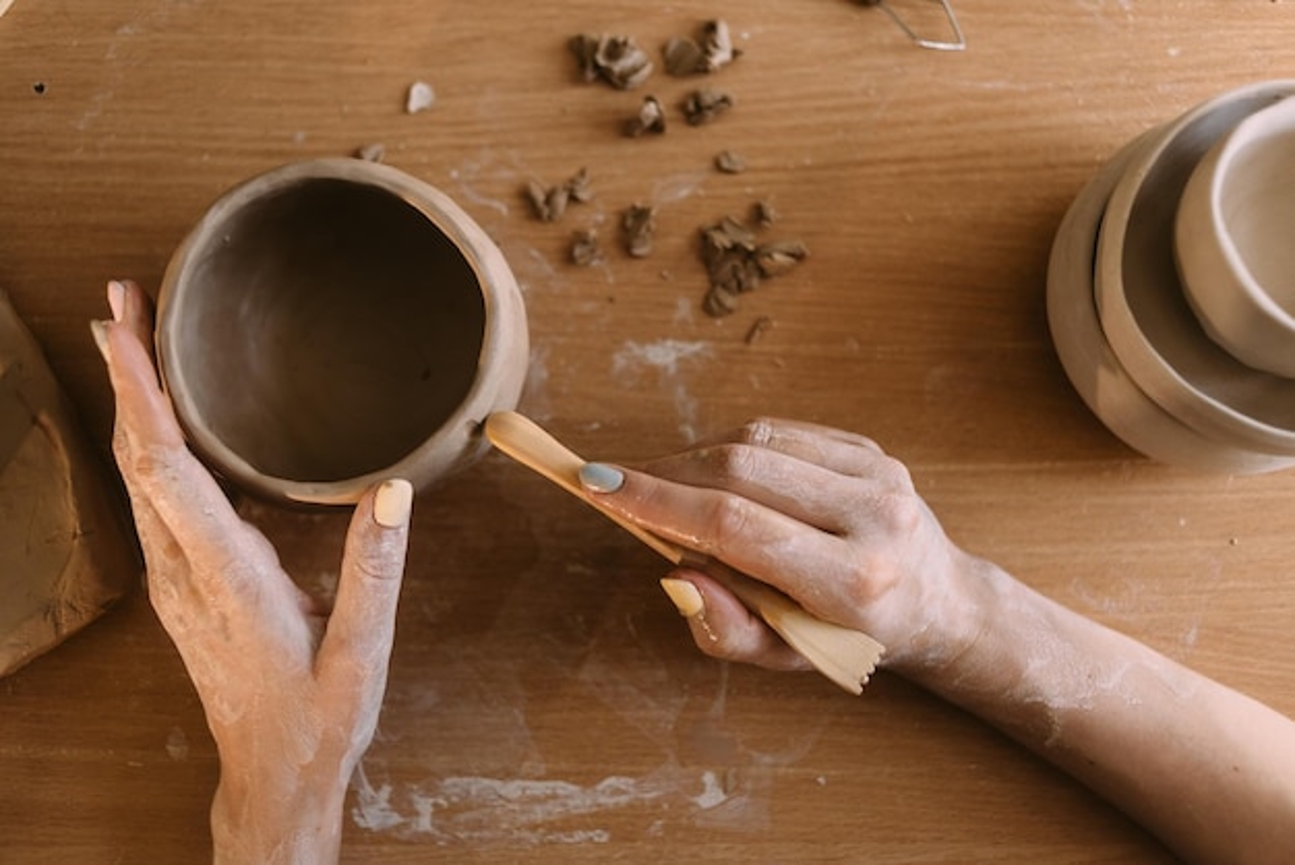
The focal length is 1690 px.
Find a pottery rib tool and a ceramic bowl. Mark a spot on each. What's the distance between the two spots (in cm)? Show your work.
Pottery rib tool: pixel (756, 594), depth ≈ 61.0 cm
Ceramic bowl: pixel (340, 334), depth ≈ 68.0 cm
Offset across the image ≈ 19.0 cm
Depth offset = 68.0 - 61.0 = 7.0 cm
Straight-line distance = sqrt(offset across the image^2 + depth offset^2) = sqrt(19.0^2 + 7.0^2) = 20.2 cm
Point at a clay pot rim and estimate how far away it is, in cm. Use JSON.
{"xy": [487, 356], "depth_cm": 59.6}
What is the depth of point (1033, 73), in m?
0.695
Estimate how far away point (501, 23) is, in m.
0.695
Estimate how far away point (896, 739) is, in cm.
67.7
